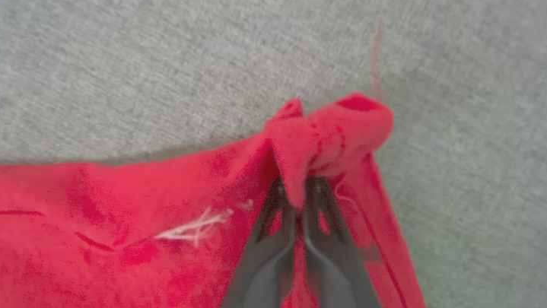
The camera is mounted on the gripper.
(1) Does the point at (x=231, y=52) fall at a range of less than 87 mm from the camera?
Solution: No
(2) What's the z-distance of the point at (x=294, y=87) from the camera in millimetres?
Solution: Its depth is about 111 mm.
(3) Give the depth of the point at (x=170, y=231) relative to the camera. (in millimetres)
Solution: The point at (x=170, y=231) sits about 110 mm away.
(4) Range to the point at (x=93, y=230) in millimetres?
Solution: Close to 113 mm.
